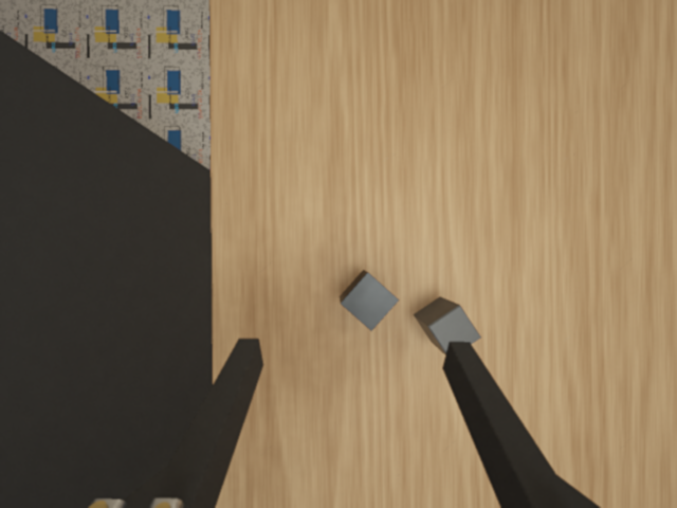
Operator: Between the point at (587, 189) and the block near (445, 324), how far is it?
Robot: about 8in
Operator: Which of these is closer to the viewer: the cube near (367, 300) or the point at (99, 321)?
Robot: the cube near (367, 300)
Operator: I'd like the distance from the camera to the block near (445, 324).
Robot: about 8in
